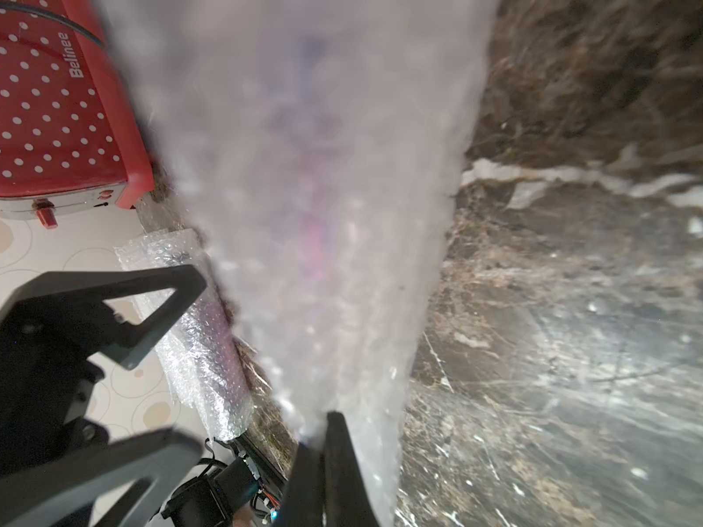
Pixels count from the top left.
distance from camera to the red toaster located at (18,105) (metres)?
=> Approx. 0.263 m
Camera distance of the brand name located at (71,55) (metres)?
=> Approx. 0.292 m
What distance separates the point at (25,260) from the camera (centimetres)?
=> Approx. 47.1 cm
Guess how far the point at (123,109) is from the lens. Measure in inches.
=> Approx. 12.7 in
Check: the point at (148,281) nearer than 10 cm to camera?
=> No
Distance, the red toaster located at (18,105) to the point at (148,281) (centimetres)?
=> Approx. 30.3 cm
